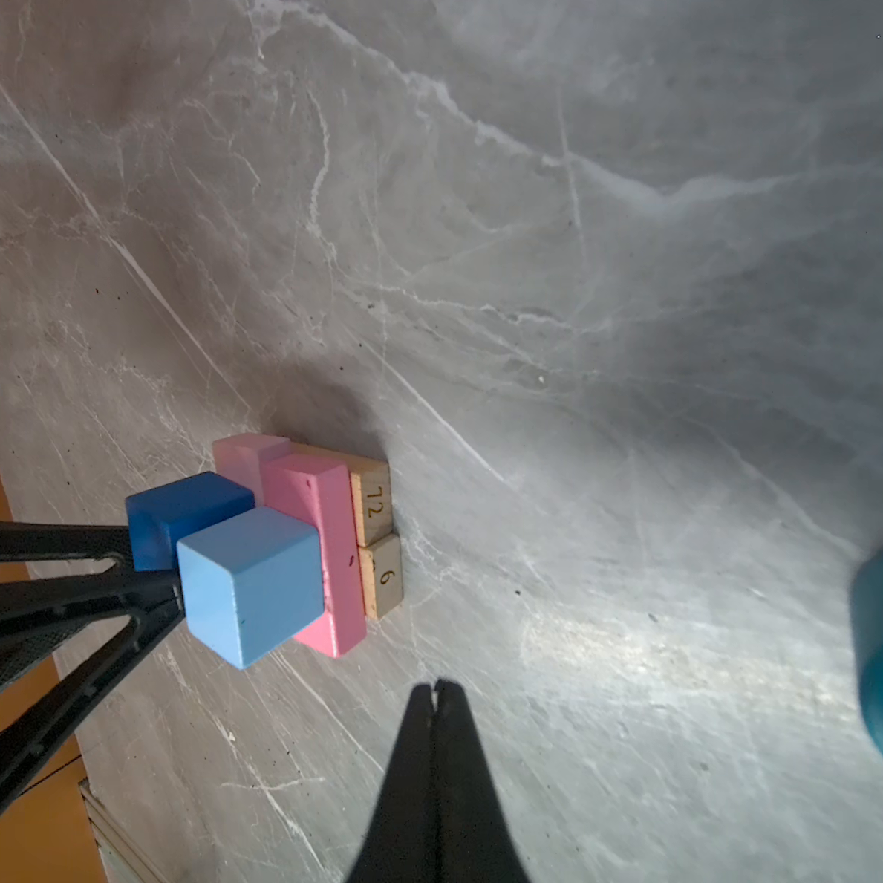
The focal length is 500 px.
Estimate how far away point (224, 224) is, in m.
0.204
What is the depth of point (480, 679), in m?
0.168
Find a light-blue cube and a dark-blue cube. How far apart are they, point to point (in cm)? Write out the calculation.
Light-blue cube: pixel (252, 575), depth ~ 13.8 cm
Dark-blue cube: pixel (183, 506), depth ~ 16.3 cm
Offset across the image ~ 3.5 cm
Depth offset = 16.3 - 13.8 = 2.5 cm
Distance = sqrt(offset across the image**2 + depth offset**2) = sqrt(3.5**2 + 2.5**2) = 4.3 cm
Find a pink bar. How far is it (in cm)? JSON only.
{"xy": [307, 482], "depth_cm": 15.6}
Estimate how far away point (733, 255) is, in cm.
10.2
